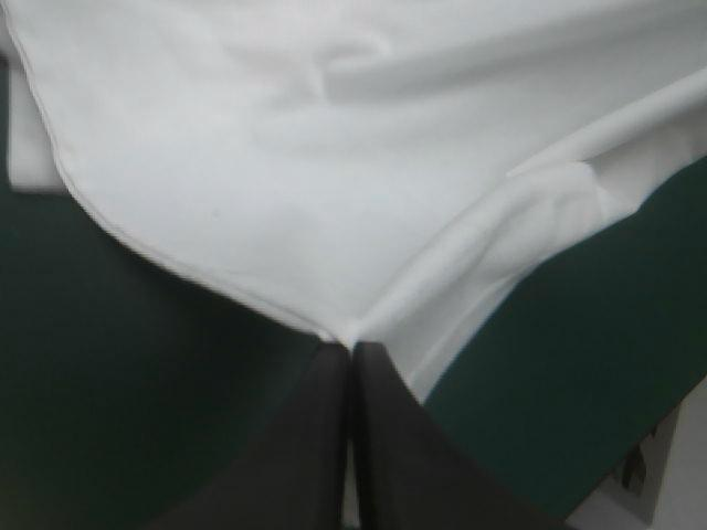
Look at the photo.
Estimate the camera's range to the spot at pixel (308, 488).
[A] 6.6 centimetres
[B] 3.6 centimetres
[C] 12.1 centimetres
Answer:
A
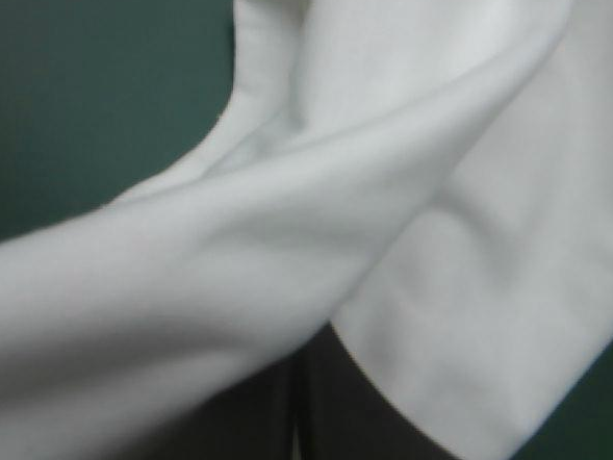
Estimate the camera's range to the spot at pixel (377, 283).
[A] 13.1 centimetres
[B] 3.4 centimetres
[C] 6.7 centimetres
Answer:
A
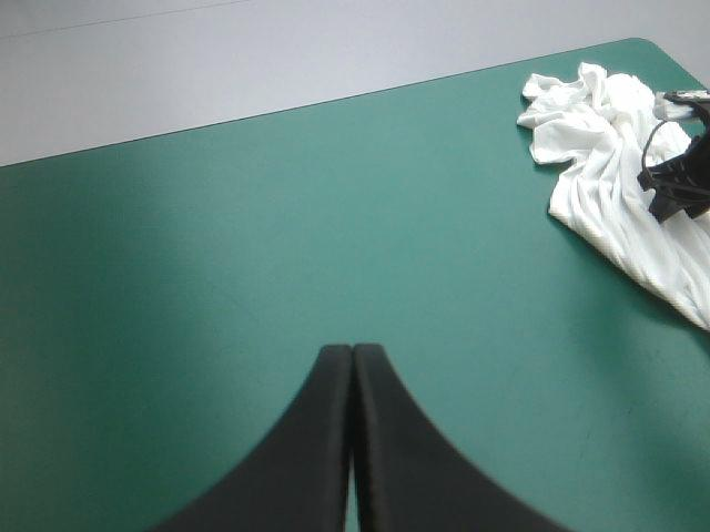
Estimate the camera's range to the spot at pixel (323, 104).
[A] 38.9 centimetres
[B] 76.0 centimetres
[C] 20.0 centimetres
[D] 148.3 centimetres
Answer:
B
